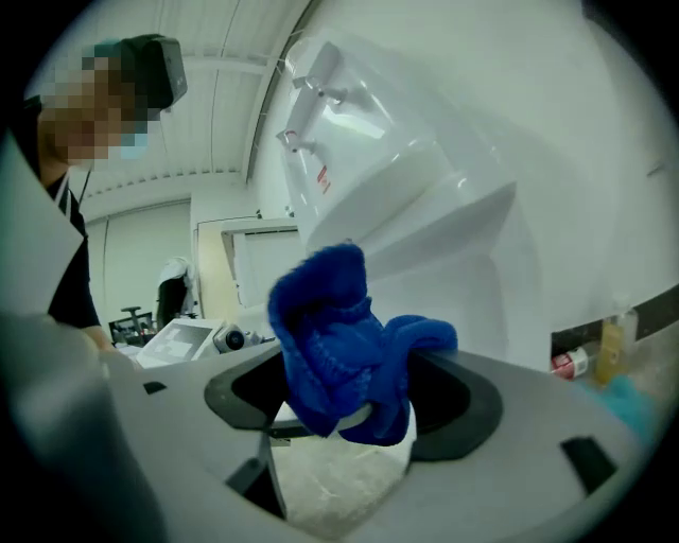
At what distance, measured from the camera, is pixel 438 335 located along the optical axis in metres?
0.070

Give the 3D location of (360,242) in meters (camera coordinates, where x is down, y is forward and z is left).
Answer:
(-0.027, 0.163, -0.019)

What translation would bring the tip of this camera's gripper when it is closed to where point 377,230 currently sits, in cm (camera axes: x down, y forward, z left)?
(-8.8, 3.6, -3.9)

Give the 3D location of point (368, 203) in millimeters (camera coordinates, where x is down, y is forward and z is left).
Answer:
(-53, 125, -22)

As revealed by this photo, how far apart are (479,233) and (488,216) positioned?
16 mm

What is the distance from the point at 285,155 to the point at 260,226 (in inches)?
18.46

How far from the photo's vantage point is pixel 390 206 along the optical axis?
0.119m

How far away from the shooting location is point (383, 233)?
0.454 feet

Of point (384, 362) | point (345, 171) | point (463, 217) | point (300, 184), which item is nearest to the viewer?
point (384, 362)

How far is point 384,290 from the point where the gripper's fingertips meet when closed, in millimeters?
128

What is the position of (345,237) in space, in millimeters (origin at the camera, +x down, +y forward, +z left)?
(-33, 165, -4)

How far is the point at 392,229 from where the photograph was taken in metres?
0.130

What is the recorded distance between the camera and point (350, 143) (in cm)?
18.9

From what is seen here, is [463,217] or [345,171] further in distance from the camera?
[345,171]

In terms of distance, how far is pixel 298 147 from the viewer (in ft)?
0.828

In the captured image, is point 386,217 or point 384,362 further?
point 386,217

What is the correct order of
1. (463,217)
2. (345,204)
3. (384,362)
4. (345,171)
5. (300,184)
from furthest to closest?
1. (300,184)
2. (345,171)
3. (345,204)
4. (463,217)
5. (384,362)

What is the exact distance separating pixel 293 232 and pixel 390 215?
0.791 metres

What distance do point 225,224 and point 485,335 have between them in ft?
2.819

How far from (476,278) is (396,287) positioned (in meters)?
0.096

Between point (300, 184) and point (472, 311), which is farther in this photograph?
point (300, 184)

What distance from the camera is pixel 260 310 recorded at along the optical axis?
36.3cm

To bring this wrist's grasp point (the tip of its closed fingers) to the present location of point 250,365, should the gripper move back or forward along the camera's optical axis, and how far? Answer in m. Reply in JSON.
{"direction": "back", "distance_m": 0.050}

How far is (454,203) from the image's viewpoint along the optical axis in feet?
0.285

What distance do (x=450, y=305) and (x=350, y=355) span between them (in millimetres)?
133

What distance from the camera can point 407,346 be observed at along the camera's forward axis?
0.234 feet

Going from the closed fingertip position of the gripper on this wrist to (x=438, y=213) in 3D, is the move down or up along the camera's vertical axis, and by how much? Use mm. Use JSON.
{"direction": "up", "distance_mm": 90}
